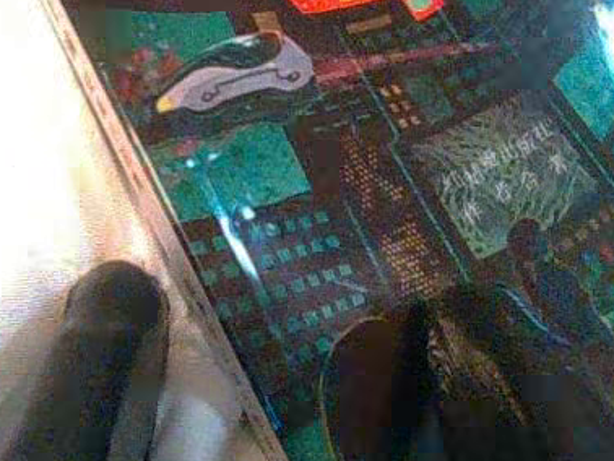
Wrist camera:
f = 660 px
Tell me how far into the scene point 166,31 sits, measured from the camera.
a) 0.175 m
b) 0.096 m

b

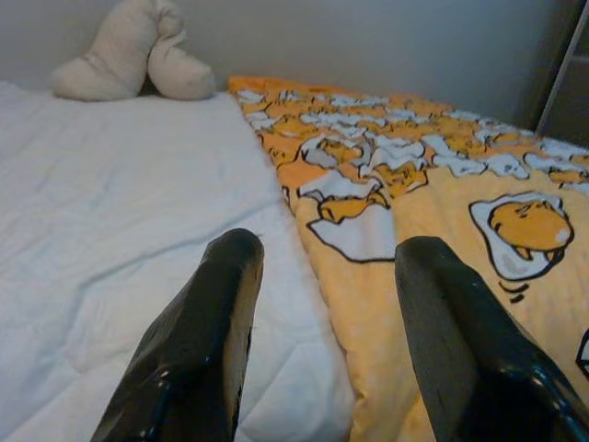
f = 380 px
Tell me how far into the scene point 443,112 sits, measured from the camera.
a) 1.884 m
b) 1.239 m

b

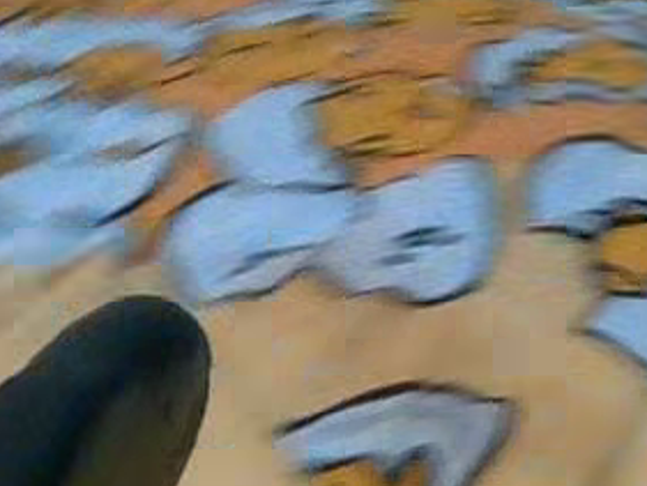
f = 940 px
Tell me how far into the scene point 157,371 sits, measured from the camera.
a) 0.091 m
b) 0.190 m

a

